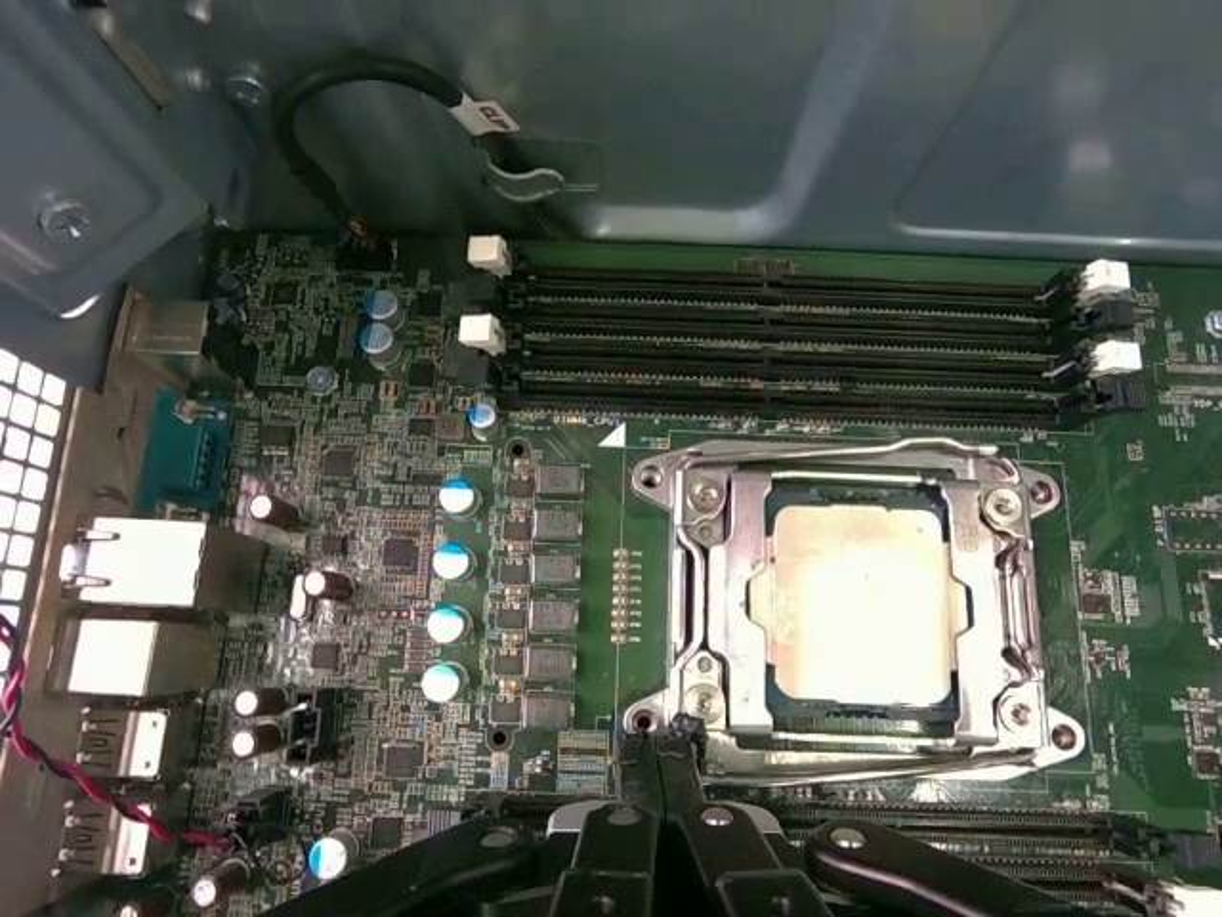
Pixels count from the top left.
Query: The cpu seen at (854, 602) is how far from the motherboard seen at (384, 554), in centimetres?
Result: Close to 10.8 cm.
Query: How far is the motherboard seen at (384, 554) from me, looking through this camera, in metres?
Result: Approximately 0.178 m.
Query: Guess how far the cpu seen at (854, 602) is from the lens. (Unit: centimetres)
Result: Estimated at 16.9 cm.
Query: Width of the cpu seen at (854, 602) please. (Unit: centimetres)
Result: Something like 4.5 cm.
